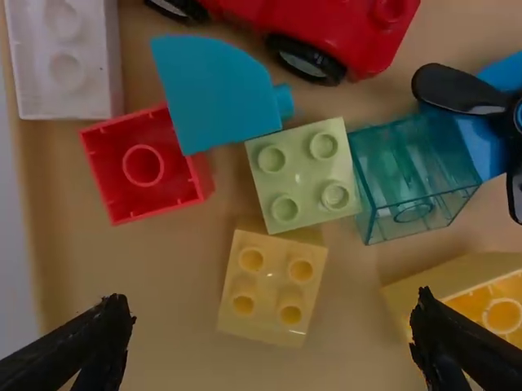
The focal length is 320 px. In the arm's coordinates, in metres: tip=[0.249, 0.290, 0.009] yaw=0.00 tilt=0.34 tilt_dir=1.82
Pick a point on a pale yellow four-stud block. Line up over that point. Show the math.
Pale yellow four-stud block: at (272, 285)
Going straight down, the gripper lands at: (273, 292)
Offset right in the image ≈ 0.000 m
Offset up in the image ≈ 0.003 m
Image right, in the arm's axes = (cos(yaw), sin(yaw)) = (cos(0.00), sin(0.00)) = (1.000, 0.000)
Image up, in the arm's axes = (-sin(yaw), cos(yaw)) = (0.000, 1.000)
Move = offset right * image right + offset up * image up = 0.000 * (1.000, 0.000) + 0.003 * (0.000, 1.000) = (0.000, 0.003) m
Target = tip + move = (0.249, 0.290) + (0.000, 0.003) = (0.249, 0.293) m
Distance to move = sqrt(0.000^2 + 0.003^2) = 0.003 m
Lined up before the move (within 0.02 m)? 0.003 < 0.02, so yes
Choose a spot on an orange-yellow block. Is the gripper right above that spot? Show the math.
Orange-yellow block: at (481, 296)
Going straight down, the gripper lands at: (273, 292)
Offset right in the image ≈ 0.069 m
Offset up in the image ≈ 0.000 m
Image right, in the arm's axes = (cos(yaw), sin(yaw)) = (cos(0.00), sin(0.00)) = (1.000, 0.000)
Image up, in the arm's axes = (-sin(yaw), cos(yaw)) = (0.000, 1.000)
Move = offset right * image right + offset up * image up = 0.069 * (1.000, 0.000) + 0.000 * (0.000, 1.000) = (0.069, 0.000) m
Target = tip + move = (0.249, 0.290) + (0.069, 0.000) = (0.318, 0.290) m
Distance to move = sqrt(0.069^2 + 0.000^2) = 0.069 m
Lined up (within 0.02 m)? 0.069 >= 0.02, so no
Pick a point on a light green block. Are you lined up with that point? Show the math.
Light green block: at (303, 175)
Going straight down, the gripper lands at: (273, 292)
Offset right in the image ≈ 0.010 m
Offset up in the image ≈ 0.041 m
Image right, in the arm's axes = (cos(yaw), sin(yaw)) = (cos(0.00), sin(0.00)) = (1.000, 0.000)
Image up, in the arm's axes = (-sin(yaw), cos(yaw)) = (0.000, 1.000)
Move = offset right * image right + offset up * image up = 0.010 * (1.000, 0.000) + 0.041 * (0.000, 1.000) = (0.010, 0.041) m
Target = tip + move = (0.249, 0.290) + (0.010, 0.041) = (0.259, 0.331) m
Distance to move = sqrt(0.010^2 + 0.041^2) = 0.042 m
Lined up (within 0.02 m)? 0.042 >= 0.02, so no
